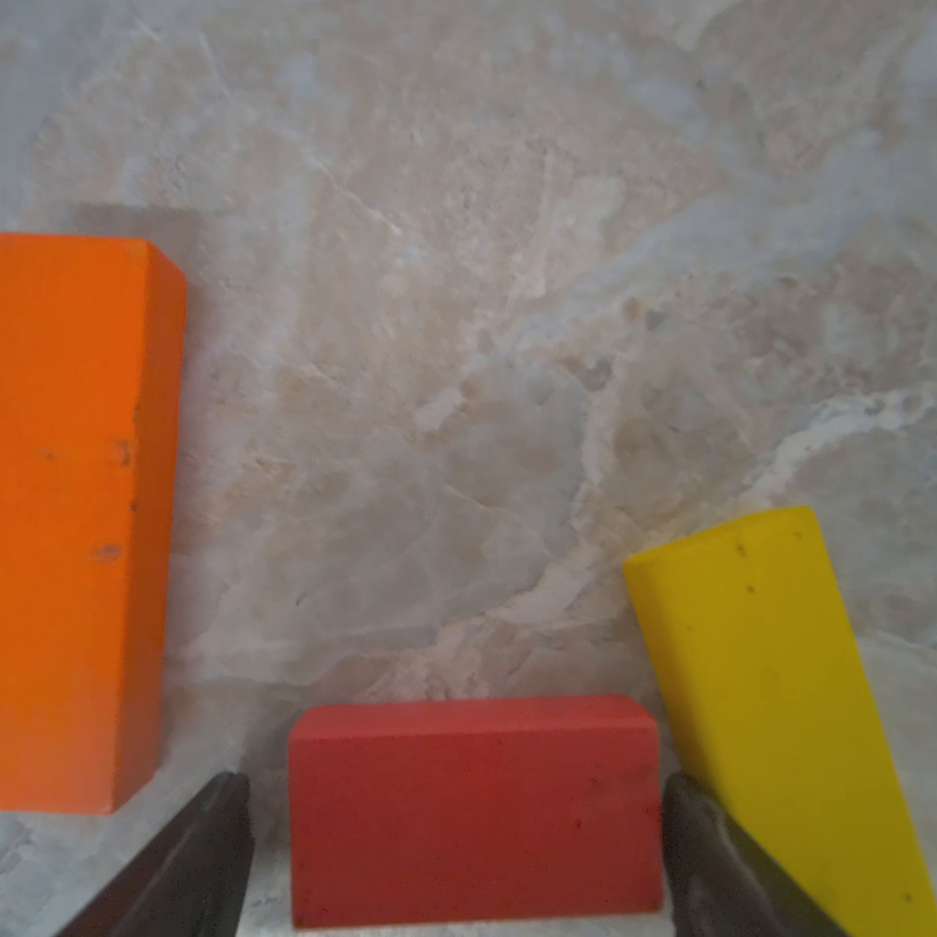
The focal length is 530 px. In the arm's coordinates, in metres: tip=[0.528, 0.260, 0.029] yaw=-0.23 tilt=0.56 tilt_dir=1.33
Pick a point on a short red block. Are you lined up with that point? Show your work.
Short red block: at (475, 810)
Going straight down, the gripper lands at: (451, 797)
Gap right in the picture: about 0.004 m
Gap up in the picture: about 0.001 m
Picture right, in the arm's axes = (cos(yaw), sin(yaw)) = (cos(-0.23), sin(-0.23)) = (0.974, -0.228)
Picture up, in the arm's axes = (-sin(yaw), cos(yaw)) = (0.228, 0.974)
Move = gap right * picture right + gap up * picture up = 0.004 * (0.974, -0.228) + 0.001 * (0.228, 0.974) = (0.004, 0.000) m
New position = tip + move = (0.528, 0.260) + (0.004, 0.000) = (0.532, 0.260) m
Distance to move = sqrt(0.004^2 + 0.000^2) = 0.004 m
Lined up (within 0.02 m)? 0.004 < 0.02, so yes
